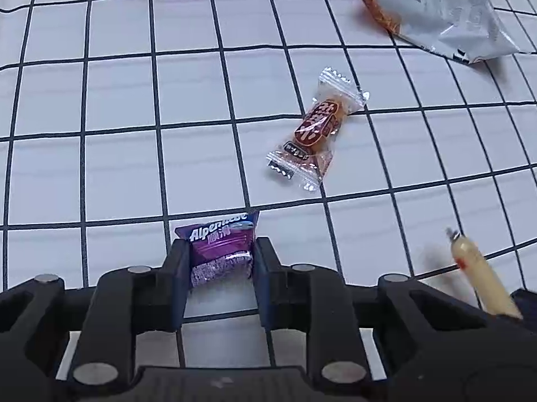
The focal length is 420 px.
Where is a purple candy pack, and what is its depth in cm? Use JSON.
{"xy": [220, 244], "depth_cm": 14.9}
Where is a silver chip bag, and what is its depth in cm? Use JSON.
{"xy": [424, 2], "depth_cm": 23.6}
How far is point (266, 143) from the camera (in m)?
0.211
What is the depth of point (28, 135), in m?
0.200
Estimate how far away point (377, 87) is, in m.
0.234
